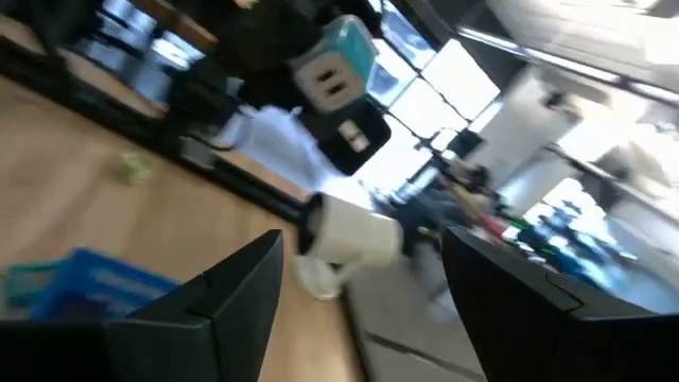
depth from camera for point (x=494, y=85)
I need it in m.
4.5 meters
Which is closer to where the photo was taken from, point (x=574, y=129) or point (x=282, y=359)?
point (x=282, y=359)
Compute the depth of point (x=590, y=53) in camera coordinates. I need it in m.
3.4 meters
Which object has the greater depth, point (x=498, y=117) or point (x=101, y=72)?
point (x=498, y=117)
Distance between point (x=574, y=129) and point (x=498, y=117) please
I need it in m.
1.0 meters
I want to know how far point (x=101, y=72) is from point (x=494, y=85). I need it in m.
4.8 meters
What is the distance between the camera and point (x=427, y=25), in m?
4.1 meters
